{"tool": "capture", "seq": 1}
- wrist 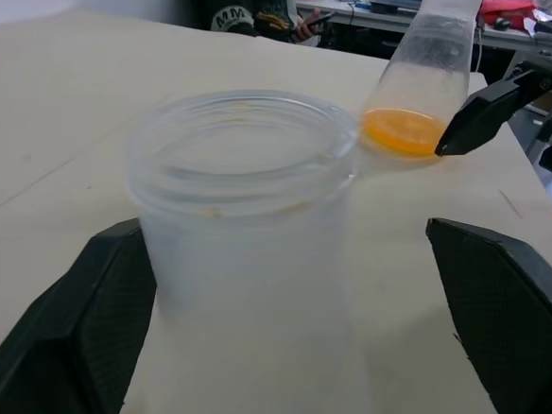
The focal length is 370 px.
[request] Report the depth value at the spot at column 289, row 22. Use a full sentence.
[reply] The camera sees the spot at column 289, row 22 at a depth of 103.0 cm.
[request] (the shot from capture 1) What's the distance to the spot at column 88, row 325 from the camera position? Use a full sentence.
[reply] The distance between the camera and the spot at column 88, row 325 comes out to 5.9 cm.
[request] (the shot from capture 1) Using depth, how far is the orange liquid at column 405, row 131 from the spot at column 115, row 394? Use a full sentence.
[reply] In the real scene, the orange liquid at column 405, row 131 and the spot at column 115, row 394 are separated by 31.9 cm, point to point.
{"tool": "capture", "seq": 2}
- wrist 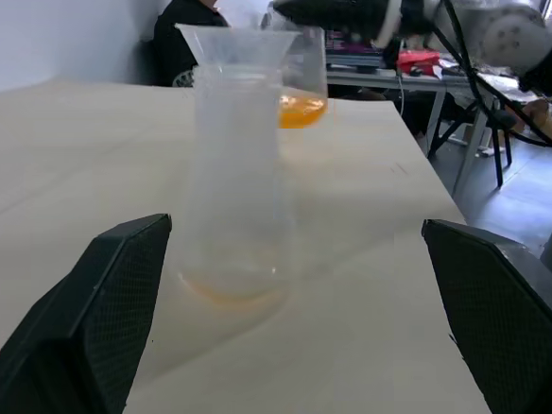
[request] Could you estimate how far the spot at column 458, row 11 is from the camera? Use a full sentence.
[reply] In camera coordinates, the spot at column 458, row 11 has a depth of 29.6 cm.
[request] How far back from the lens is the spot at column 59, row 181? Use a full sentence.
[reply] The spot at column 59, row 181 sits 34.9 cm from the camera.
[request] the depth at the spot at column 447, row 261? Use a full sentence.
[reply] The range from the camera to the spot at column 447, row 261 is 8.9 cm.
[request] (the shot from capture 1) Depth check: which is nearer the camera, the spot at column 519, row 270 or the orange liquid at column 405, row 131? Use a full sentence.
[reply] Of the two, the spot at column 519, row 270 and the orange liquid at column 405, row 131, the one nearest the camera is the spot at column 519, row 270.
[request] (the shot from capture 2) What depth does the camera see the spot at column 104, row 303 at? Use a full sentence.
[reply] In camera coordinates, the spot at column 104, row 303 has a depth of 6.3 cm.
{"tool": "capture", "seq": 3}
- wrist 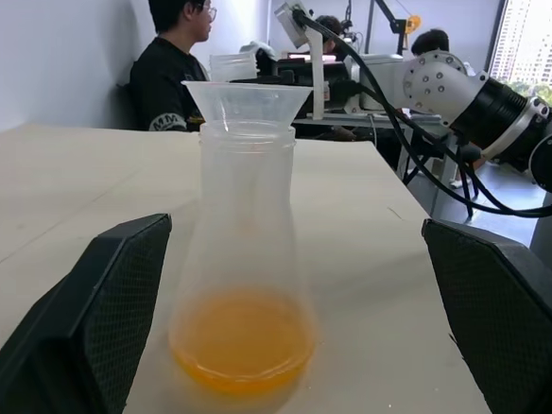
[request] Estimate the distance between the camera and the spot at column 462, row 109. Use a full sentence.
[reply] From the lens, the spot at column 462, row 109 is about 32.3 cm away.
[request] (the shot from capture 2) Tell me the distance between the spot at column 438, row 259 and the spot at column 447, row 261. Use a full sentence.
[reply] Measured in 3D, the distance from the spot at column 438, row 259 to the spot at column 447, row 261 is 0.5 cm.
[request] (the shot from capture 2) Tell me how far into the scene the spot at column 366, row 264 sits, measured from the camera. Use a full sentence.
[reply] Looking through the camera, the spot at column 366, row 264 is about 25.3 cm away.
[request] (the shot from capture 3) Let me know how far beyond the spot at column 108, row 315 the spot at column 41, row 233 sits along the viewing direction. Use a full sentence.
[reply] With the spot at column 108, row 315 set to zero depth, the spot at column 41, row 233 sits at 27.6 cm.
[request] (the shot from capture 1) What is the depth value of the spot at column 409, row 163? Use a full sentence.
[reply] The distance from the camera to the spot at column 409, row 163 is 34.5 cm.
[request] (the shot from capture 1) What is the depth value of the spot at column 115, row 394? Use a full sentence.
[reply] Looking through the camera, the spot at column 115, row 394 is about 6.7 cm away.
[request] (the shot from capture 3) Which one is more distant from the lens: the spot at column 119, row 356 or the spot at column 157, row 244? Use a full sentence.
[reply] Depth comparison of the spot at column 119, row 356 and the spot at column 157, row 244: the farther is the spot at column 157, row 244.
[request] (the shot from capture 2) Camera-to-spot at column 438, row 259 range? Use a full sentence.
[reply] From the lens, the spot at column 438, row 259 is about 9.4 cm away.
